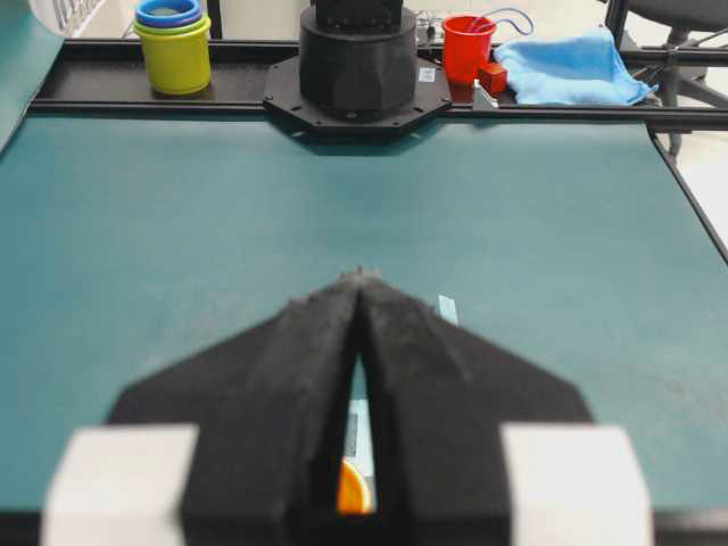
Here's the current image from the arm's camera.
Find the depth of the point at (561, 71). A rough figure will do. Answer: 86 centimetres.
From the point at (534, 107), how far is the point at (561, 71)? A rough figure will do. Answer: 9 centimetres.
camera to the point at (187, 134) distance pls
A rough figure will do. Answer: 79 centimetres.
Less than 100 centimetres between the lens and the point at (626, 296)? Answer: Yep.
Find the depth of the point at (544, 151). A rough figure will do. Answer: 77 centimetres.
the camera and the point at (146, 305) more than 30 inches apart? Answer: Nope.
